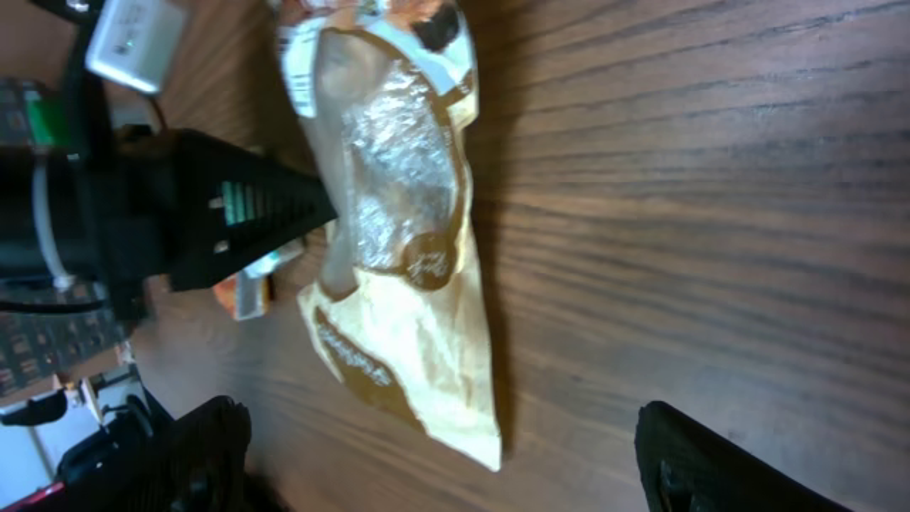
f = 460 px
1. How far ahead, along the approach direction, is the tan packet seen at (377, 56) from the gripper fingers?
Close to 0.100 m.
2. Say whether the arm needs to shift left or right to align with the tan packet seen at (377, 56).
It's left for the tan packet seen at (377, 56).
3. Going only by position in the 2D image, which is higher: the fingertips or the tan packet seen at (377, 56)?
In the 2D image, the tan packet seen at (377, 56) appears higher than the fingertips.
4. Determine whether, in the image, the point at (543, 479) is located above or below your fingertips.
In the image, the point at (543, 479) is below the fingertips.
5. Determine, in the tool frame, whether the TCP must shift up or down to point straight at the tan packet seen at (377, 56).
Shift up.
